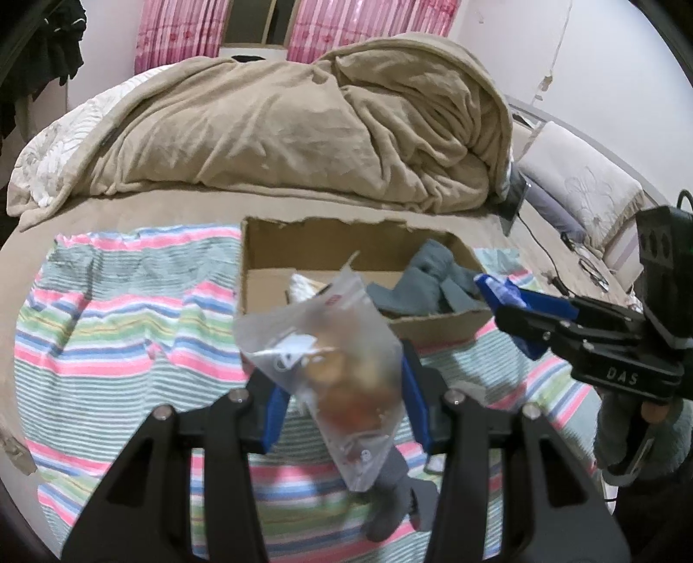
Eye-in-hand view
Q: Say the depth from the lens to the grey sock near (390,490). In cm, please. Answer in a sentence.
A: It's roughly 15.0 cm from the lens.
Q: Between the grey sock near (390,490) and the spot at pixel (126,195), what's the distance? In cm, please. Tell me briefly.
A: Best guess: 56.6 cm.
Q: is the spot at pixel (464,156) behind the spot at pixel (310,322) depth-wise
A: Yes.
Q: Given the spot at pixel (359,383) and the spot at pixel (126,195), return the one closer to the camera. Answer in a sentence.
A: That's the spot at pixel (359,383).
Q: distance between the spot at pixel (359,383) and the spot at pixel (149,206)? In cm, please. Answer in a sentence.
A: The distance is about 44.5 cm.
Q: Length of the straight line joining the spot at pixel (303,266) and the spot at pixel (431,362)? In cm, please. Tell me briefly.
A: Roughly 17.0 cm in a straight line.
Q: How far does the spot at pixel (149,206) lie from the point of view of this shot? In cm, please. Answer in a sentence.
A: The spot at pixel (149,206) sits about 34.2 cm away.
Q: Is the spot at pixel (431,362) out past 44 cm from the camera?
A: No.
